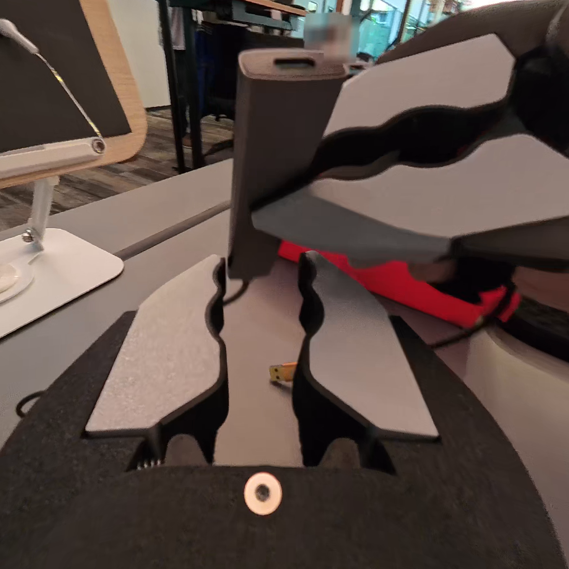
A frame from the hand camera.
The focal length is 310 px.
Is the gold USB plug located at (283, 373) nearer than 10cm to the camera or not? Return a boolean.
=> false
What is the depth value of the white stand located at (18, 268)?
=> ~31.4cm
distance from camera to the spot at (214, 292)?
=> ~10.0cm
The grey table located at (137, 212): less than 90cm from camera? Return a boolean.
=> true
